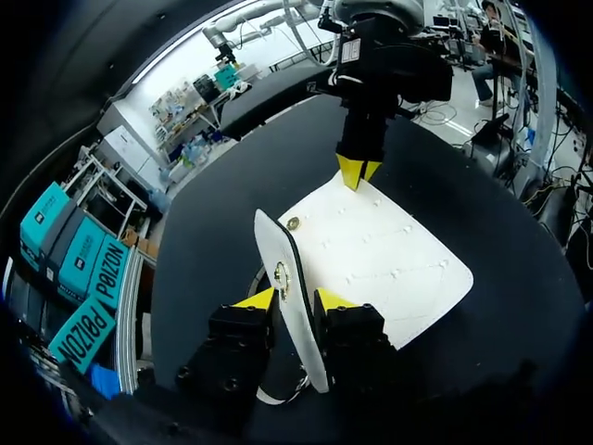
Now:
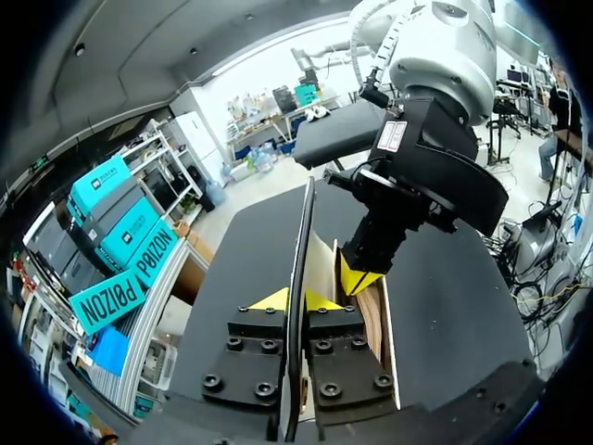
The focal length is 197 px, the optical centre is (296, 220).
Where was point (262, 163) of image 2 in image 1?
[197, 157]
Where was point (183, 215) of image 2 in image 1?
[136, 233]
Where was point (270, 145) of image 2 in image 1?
[200, 137]
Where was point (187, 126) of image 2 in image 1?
[117, 142]
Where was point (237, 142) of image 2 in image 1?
[168, 143]
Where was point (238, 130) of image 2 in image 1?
[167, 131]
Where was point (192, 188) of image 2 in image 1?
[136, 203]
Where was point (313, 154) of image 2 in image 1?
[240, 121]
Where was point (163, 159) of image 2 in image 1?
[102, 184]
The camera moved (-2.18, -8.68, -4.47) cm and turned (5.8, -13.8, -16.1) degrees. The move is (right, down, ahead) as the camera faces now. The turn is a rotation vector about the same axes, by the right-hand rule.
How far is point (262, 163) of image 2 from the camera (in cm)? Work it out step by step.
Same point in image 1: (197, 157)
Lens distortion: too large to triangulate
Estimated depth ≈ 368.5 cm
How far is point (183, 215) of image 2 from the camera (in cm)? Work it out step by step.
Same point in image 1: (136, 233)
Lens distortion: too large to triangulate
Estimated depth ≈ 350.4 cm
